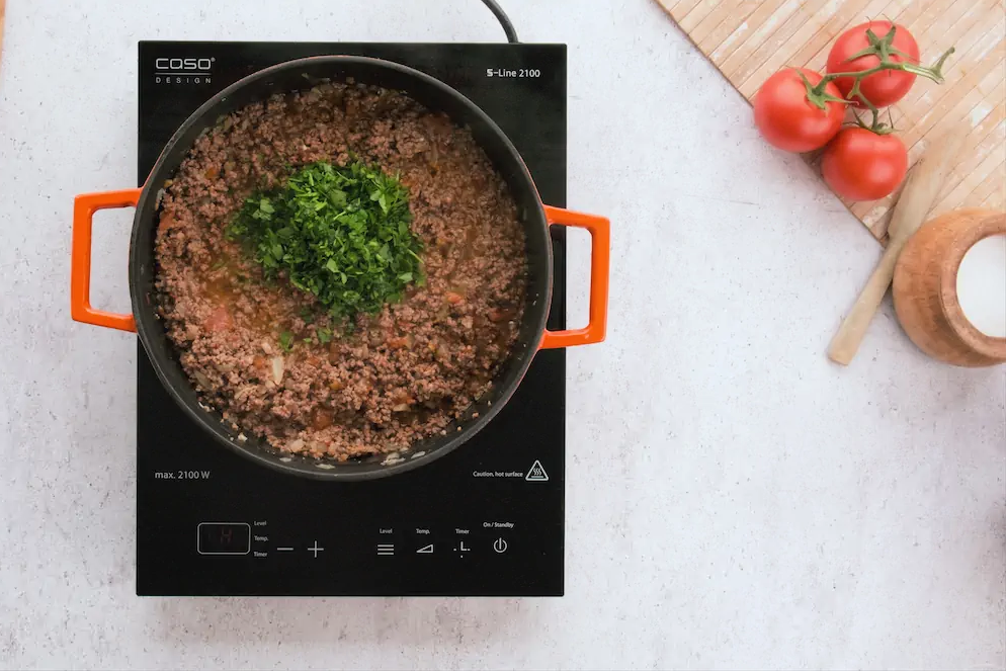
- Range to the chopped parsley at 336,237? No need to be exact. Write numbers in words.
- Seventy-one centimetres.
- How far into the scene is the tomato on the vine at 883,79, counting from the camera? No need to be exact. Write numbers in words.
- Eighty-one centimetres.
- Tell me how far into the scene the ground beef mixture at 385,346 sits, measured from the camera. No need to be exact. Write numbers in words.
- Seventy-four centimetres.
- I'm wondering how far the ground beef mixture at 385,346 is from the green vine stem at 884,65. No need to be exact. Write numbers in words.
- Thirty-eight centimetres.
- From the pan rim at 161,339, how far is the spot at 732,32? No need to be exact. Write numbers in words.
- Forty-six centimetres.
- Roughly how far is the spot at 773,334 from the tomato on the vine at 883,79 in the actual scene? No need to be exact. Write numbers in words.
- Nineteen centimetres.
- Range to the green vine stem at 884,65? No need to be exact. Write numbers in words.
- Seventy-nine centimetres.
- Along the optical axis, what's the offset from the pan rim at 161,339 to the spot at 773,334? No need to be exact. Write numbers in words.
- Fourteen centimetres.
